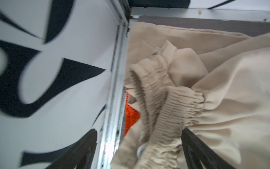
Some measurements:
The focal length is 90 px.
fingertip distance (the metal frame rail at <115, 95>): 17.4 cm
